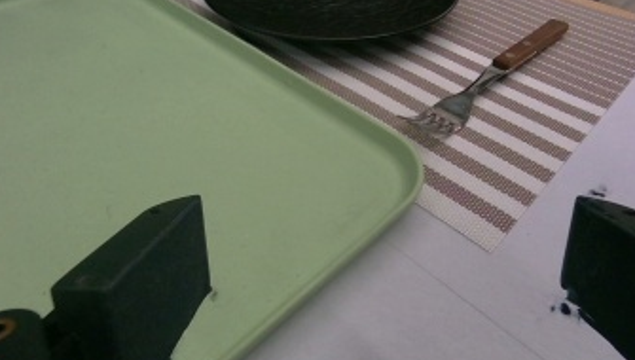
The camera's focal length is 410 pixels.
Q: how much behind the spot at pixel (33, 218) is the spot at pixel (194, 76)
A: 3.3 in
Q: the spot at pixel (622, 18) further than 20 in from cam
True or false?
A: False
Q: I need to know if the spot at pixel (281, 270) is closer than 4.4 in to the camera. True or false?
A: False
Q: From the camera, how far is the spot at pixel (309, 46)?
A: 12.6 in
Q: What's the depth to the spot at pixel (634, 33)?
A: 13.6 in
